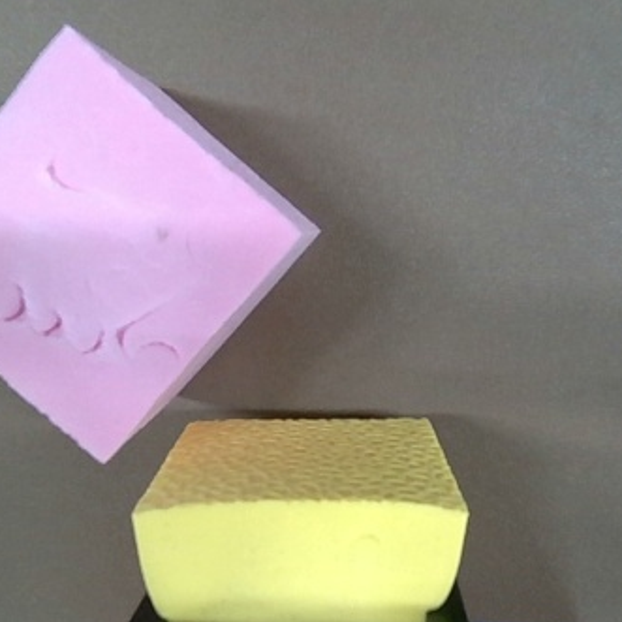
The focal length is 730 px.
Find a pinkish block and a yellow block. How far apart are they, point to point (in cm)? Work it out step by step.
Pinkish block: pixel (96, 243), depth ≈ 14.2 cm
Yellow block: pixel (301, 540), depth ≈ 13.0 cm
Gap across the image ≈ 6.8 cm
Depth gap = 14.2 − 13.0 = 1.2 cm
Total distance = √(gap across the image² + depth gap²) = √(6.8² + 1.2²) = 6.9 cm
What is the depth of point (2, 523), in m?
0.213
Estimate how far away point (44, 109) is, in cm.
13.8
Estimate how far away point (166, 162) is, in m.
0.140
